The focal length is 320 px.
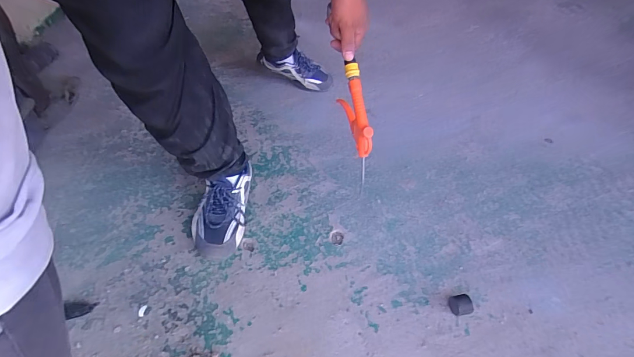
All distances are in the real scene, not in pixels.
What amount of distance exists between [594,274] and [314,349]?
0.60 meters

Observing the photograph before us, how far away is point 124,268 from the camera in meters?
0.64

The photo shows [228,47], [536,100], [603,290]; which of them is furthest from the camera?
[228,47]

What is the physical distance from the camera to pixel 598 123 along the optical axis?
3.721 ft

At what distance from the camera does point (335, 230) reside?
727mm

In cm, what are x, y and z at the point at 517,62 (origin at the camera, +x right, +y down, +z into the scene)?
(86.4, -50.1, 140.3)

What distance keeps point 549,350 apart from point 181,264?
0.69 m

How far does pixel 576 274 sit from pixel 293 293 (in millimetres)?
592

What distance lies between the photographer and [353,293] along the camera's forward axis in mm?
625

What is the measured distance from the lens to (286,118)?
103.8cm

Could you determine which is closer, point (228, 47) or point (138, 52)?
point (138, 52)

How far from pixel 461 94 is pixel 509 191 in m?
0.54

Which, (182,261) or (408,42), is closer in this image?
(182,261)

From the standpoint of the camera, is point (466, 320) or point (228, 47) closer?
point (466, 320)

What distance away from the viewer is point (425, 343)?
561 mm

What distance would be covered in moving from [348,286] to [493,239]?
35.6 centimetres

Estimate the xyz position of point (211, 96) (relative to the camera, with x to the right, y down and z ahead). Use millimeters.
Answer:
(-186, -144, 570)

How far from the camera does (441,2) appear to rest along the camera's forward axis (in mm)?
1922

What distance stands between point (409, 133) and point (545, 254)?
1.660ft

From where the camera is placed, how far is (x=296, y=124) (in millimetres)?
1013

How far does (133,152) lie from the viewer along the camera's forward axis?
0.89 m

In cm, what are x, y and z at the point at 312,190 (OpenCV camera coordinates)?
(-1.3, 2.9, 81.5)

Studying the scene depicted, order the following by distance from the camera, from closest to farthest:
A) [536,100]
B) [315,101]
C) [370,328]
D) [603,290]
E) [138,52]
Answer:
[138,52] < [370,328] < [603,290] < [315,101] < [536,100]
